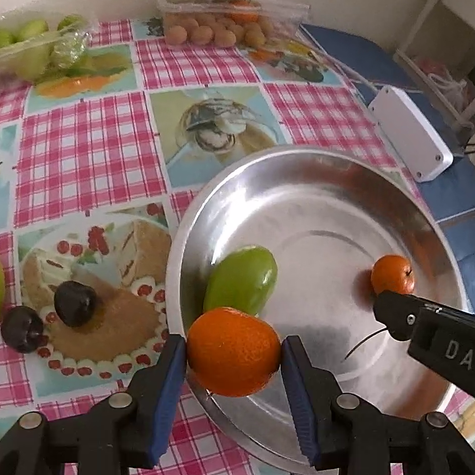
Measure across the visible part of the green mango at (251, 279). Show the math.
Actual span: about 3.8 cm
Edge pixels: (210, 276), (275, 282)
Apparent span = sqrt((275 - 210)^2 + (282 - 276)^2) = 65 px
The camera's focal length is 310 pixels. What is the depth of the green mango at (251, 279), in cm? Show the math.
Depth = focal length * actual span / apparent span = 310 * 3.8 / 65 = 18.1 cm
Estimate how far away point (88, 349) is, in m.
0.170
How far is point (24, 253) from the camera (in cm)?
18.2
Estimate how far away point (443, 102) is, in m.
0.398
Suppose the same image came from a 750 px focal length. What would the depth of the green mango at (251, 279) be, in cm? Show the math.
Depth = focal length * actual span / apparent span = 750 * 3.8 / 65 = 43.8 cm
